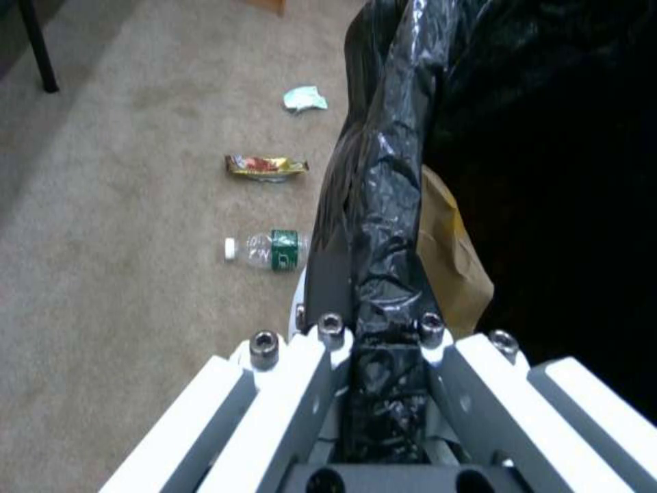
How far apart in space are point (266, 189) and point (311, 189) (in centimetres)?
11.5

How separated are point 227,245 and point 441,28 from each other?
1.927ft

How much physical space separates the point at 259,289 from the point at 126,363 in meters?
0.24

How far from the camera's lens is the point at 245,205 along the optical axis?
2.488 ft

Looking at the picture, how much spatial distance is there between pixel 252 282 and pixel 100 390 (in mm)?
282

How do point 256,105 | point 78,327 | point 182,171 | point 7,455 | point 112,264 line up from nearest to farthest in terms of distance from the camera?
point 7,455 → point 78,327 → point 112,264 → point 182,171 → point 256,105

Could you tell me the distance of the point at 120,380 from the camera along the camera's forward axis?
51.8cm

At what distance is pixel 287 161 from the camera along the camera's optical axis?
83.2 centimetres

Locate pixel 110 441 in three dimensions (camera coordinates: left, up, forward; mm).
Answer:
(319, -215, 477)

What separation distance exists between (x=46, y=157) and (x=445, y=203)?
799 millimetres

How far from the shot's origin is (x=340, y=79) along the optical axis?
1.15 meters

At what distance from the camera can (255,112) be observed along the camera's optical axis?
92.7 cm

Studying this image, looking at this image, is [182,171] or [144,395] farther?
[182,171]

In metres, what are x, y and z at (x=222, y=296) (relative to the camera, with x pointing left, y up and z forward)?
(0.206, -0.073, 0.636)

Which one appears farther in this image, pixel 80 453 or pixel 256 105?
pixel 256 105

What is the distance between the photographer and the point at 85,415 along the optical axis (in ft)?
1.59

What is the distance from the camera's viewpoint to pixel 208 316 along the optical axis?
1.999 feet

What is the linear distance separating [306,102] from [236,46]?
280mm

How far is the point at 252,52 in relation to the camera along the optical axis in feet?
3.51

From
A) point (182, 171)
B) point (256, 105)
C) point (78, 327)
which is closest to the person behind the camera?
point (78, 327)

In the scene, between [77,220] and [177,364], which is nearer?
[177,364]

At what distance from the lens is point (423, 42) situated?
0.12 m

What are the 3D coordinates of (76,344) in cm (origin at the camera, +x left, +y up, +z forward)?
(40.4, -11.9, 52.4)
